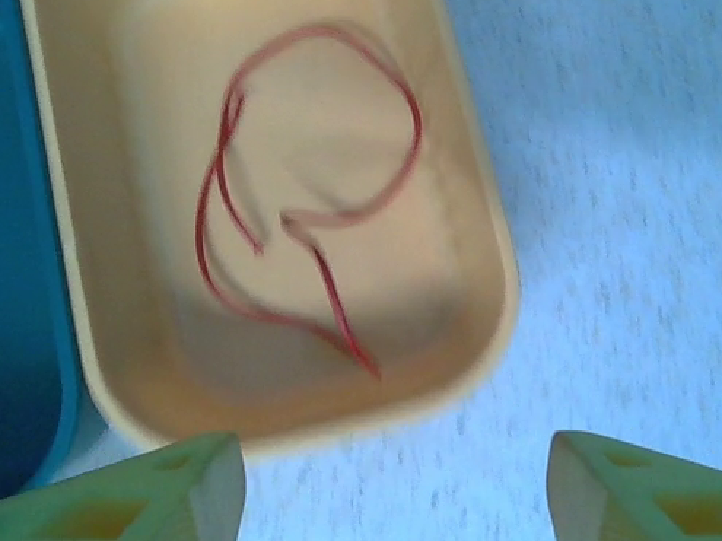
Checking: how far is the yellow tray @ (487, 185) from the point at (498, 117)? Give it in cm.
8.9 cm
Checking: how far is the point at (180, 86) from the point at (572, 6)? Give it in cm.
20.9 cm
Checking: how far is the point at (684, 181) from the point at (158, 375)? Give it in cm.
27.3 cm
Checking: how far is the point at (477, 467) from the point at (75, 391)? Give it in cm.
17.5 cm
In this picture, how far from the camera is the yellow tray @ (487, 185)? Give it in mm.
215 mm
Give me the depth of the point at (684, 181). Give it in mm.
283 mm
